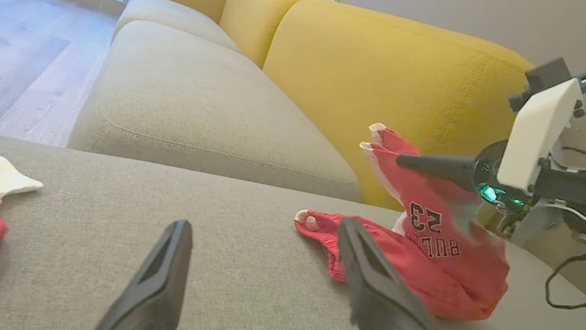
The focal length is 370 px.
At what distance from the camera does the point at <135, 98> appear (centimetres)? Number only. 65.4
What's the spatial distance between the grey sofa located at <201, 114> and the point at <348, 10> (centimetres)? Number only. 75.7
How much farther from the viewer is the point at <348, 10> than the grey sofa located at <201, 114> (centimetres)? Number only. 54.6
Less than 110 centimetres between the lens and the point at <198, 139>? Yes.
